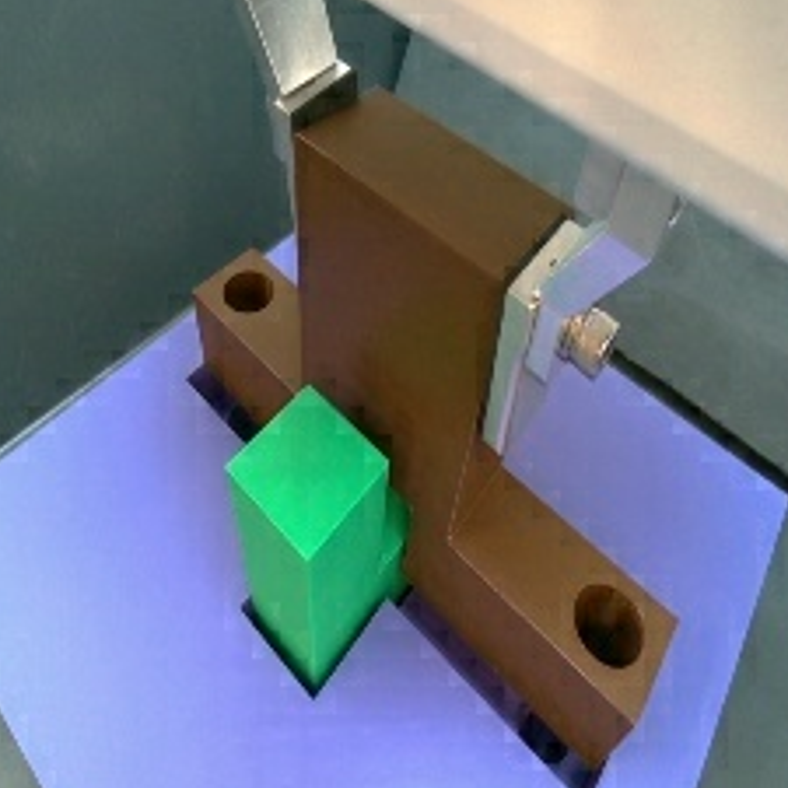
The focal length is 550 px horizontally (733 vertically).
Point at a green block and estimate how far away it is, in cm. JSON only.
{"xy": [309, 492], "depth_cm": 13.6}
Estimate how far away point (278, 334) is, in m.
0.198
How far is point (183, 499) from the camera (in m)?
0.196
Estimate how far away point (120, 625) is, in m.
0.171
